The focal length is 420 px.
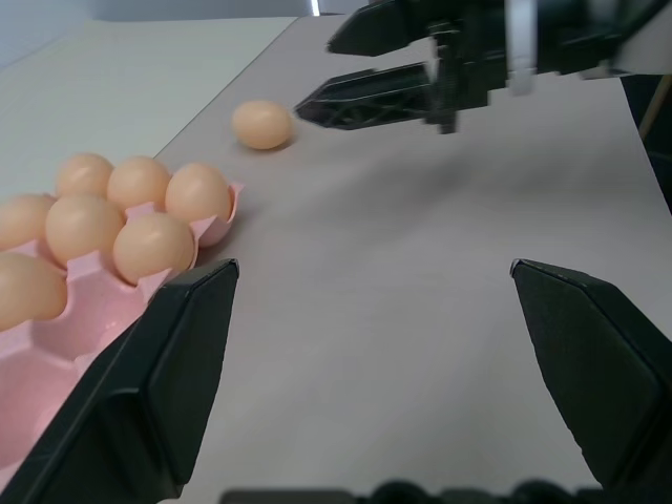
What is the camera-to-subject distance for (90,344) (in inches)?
7.74

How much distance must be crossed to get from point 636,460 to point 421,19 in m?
0.21

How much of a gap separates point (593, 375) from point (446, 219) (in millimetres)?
194

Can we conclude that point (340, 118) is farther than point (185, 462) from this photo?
Yes

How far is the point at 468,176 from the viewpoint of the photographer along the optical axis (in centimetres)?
28.8

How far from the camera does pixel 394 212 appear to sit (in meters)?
0.27

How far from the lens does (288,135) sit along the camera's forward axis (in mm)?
340

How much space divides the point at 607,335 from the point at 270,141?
0.984 feet

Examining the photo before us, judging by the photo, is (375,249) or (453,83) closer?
(453,83)

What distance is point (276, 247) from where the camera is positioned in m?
0.26

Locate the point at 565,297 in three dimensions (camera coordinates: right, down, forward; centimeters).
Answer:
(4.6, 0.9, 8.2)

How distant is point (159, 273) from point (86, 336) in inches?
1.80

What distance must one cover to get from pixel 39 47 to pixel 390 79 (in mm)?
704

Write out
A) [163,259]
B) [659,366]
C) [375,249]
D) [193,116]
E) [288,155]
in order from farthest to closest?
[193,116] > [288,155] > [375,249] > [163,259] > [659,366]

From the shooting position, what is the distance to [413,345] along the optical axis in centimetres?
19.8

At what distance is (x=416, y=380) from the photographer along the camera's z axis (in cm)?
18.3

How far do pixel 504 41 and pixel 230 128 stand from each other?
0.865 ft

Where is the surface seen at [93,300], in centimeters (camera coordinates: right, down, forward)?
(-12.3, 2.5, 20.8)

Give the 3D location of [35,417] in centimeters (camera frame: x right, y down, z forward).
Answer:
(-12.9, 7.1, 17.4)

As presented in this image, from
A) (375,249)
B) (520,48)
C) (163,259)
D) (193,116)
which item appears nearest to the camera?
(520,48)

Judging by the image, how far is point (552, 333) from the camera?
87 mm

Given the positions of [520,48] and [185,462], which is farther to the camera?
[520,48]

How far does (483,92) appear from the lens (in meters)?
0.20
